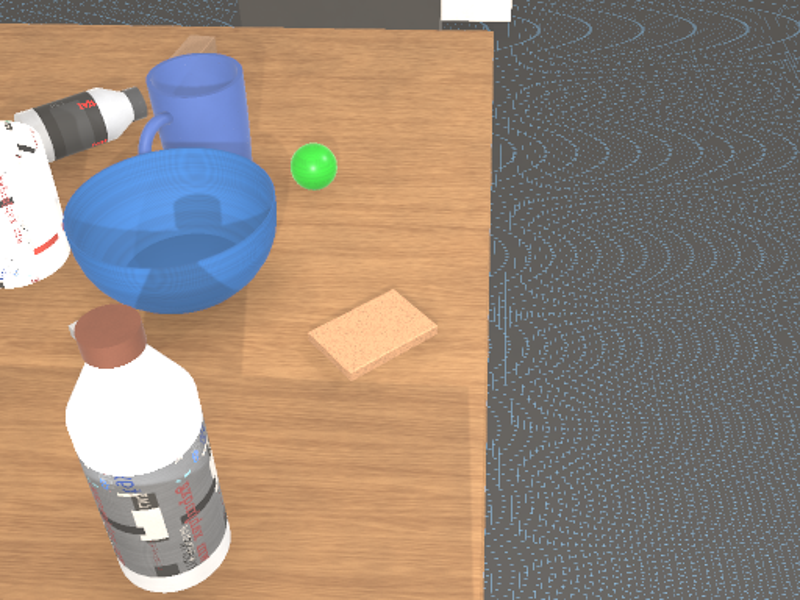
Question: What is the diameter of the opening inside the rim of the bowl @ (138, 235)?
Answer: 15 cm

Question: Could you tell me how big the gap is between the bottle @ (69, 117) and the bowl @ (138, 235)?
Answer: 14 cm

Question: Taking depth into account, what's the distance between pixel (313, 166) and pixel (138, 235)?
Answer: 15 cm

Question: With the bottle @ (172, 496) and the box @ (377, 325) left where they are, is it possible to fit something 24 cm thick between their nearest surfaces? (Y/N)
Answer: N

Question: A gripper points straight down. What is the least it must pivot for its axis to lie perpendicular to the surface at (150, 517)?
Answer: 90 deg

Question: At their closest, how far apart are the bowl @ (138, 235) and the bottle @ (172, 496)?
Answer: 13 cm

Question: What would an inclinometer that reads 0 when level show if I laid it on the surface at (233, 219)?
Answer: 51 deg

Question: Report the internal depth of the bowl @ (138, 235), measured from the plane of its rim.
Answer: 6 cm

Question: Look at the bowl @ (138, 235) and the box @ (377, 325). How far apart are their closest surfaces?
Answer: 6 cm

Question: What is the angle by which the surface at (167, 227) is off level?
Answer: 44 deg

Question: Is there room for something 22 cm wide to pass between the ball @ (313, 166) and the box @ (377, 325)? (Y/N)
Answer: N

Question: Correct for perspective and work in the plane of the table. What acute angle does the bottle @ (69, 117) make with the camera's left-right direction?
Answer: 37 deg

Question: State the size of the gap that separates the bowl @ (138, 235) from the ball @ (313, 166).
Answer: 6 cm

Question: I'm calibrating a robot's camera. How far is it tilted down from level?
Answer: 41 deg

